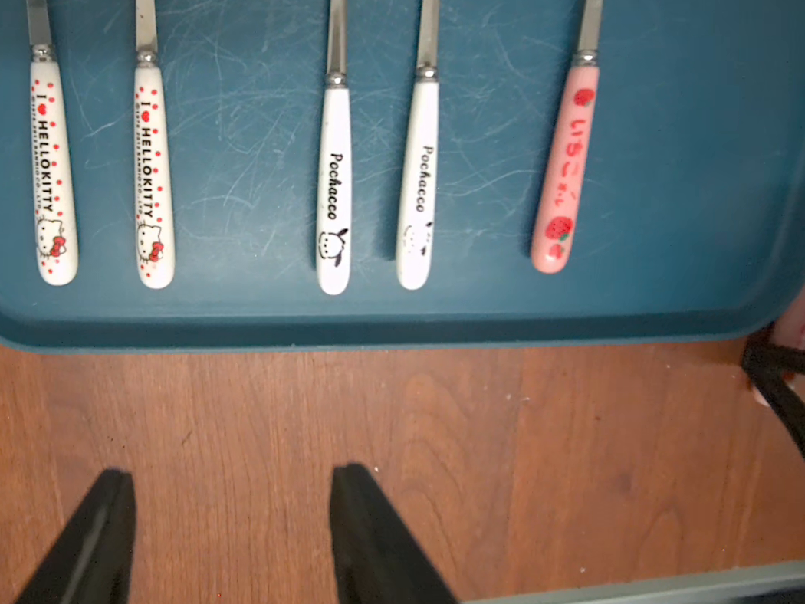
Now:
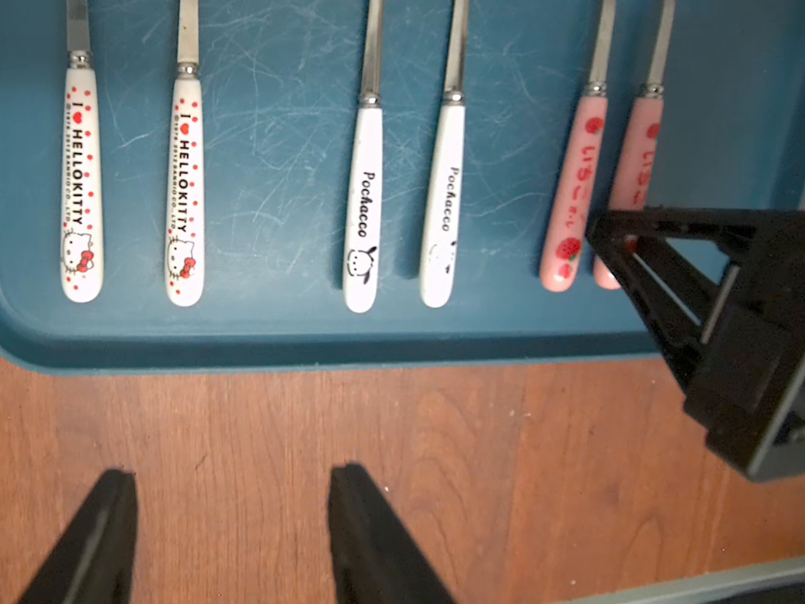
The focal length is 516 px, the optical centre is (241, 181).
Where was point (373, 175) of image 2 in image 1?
[341, 157]
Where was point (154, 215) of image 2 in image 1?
[124, 201]
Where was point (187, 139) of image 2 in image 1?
[148, 126]
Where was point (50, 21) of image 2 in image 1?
[13, 16]
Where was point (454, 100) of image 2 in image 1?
[427, 76]
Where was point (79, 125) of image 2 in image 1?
[44, 116]
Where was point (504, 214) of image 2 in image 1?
[489, 193]
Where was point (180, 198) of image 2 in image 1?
[145, 185]
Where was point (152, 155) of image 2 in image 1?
[119, 143]
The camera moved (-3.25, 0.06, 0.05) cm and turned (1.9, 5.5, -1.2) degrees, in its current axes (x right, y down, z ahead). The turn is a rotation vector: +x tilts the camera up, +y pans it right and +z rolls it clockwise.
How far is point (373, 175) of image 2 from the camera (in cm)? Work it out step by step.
Same point in image 1: (341, 157)
Lens distortion: small
Corrected for the turn = (341, 157) rotated by (-1.9, -5.5, 1.2) degrees = (291, 176)
Disparity in x = 291 - 373 = -82 px
Pixels from centre = 291 - 241 = 50 px
Depth = (focal length * move right - pixels from centre * move ahead) / disparity = (516 * (-3.25) - 50 * 0.05) / (-82) = (-1677 - 2.5) / (-82) = -1679.5 / (-82) = 20.5 cm
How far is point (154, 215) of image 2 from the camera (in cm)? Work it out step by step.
Same point in image 1: (124, 201)
Lens distortion: small
Corrected for the turn = (124, 201) rotated by (-1.9, -5.5, 1.2) degrees = (70, 216)
Disparity in x = 70 - 154 = -84 px
Pixels from centre = 70 - 241 = -171 px
Depth = (focal length * move right - pixels from centre * move ahead) / disparity = (516 * (-3.25) - (-171) * 0.05) / (-84) = (-1677 - (-8.55)) / (-84) = -1668.45 / (-84) = 19.9 cm
